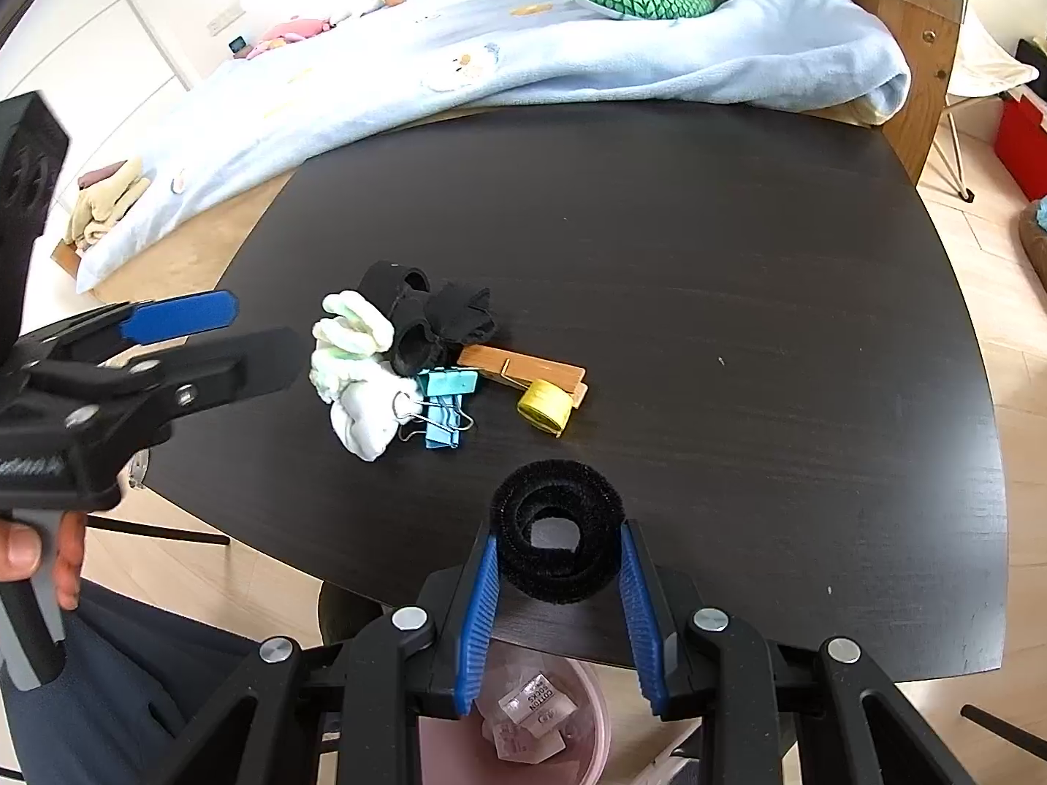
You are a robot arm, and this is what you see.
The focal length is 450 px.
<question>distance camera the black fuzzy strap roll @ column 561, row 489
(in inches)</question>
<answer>Close to 4.6 inches.</answer>
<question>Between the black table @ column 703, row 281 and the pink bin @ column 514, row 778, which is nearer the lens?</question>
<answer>Going with the black table.</answer>
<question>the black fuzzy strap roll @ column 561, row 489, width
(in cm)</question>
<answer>I'd say 3.5 centimetres.</answer>
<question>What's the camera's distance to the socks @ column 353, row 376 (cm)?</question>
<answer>Somewhere near 17.6 centimetres.</answer>
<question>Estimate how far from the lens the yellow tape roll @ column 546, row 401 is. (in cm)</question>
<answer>I'd say 16.7 centimetres.</answer>
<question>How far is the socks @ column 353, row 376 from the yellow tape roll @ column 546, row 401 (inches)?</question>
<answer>They're about 3.3 inches apart.</answer>
